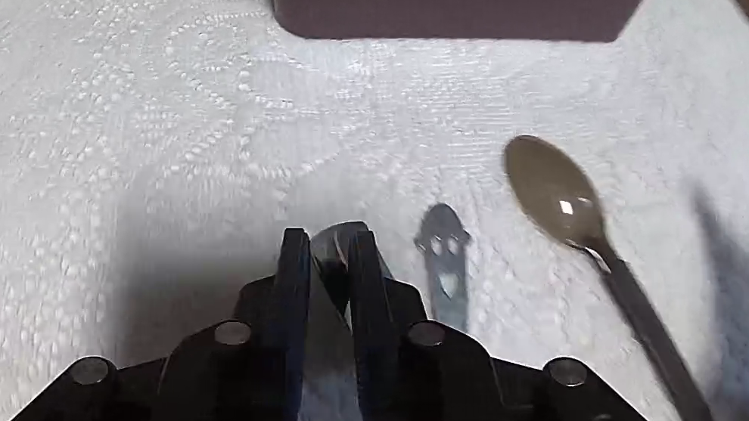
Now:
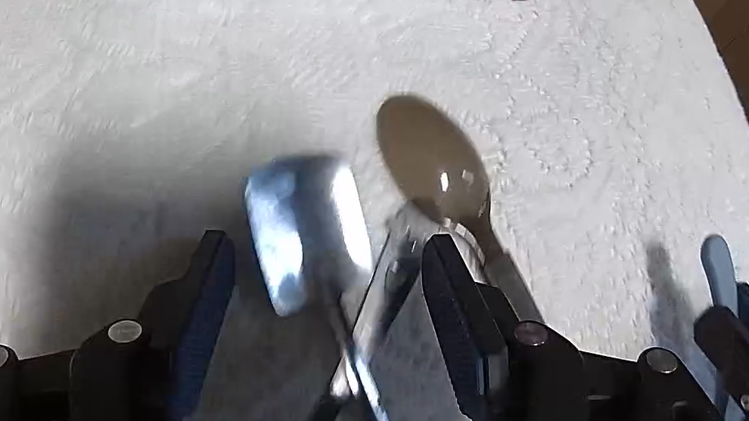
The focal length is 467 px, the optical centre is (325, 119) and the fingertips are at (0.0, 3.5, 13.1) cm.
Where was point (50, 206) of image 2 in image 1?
[224, 247]
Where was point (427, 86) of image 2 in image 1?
[546, 126]
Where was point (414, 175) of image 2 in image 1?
[541, 204]
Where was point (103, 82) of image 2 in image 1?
[267, 133]
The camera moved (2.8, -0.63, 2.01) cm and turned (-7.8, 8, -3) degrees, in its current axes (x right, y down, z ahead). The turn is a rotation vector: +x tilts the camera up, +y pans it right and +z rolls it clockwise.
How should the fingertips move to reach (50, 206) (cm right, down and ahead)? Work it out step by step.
In image 1: (224, 247)
Lens distortion: too large to triangulate
Depth by eye: about 11.5 cm
Right of the camera: about -7.9 cm
Down from the camera: about 2.5 cm
Offset = (right, down, depth) - fingertips = (-7.9, 2.5, 11.5) - (0.0, 3.5, 13.1) = (-7.9, -1.0, -1.6) cm
Would closing now pinch that exact spot? no
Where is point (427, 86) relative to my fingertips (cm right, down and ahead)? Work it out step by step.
In image 1: (546, 126)
Lens distortion: too large to triangulate
Depth by eye: about 15.8 cm
Right of the camera = (x - centre x) * depth / focal length = (427 - 325) * 15.8 / 467 = 3.5 cm
Down from the camera = (y - centre y) * depth / focal length = (86 - 119) * 15.8 / 467 = -1.1 cm
Offset = (right, down, depth) - fingertips = (3.5, -1.1, 15.8) - (0.0, 3.5, 13.1) = (3.5, -4.6, 2.7) cm
Would closing now pinch that exact spot? no
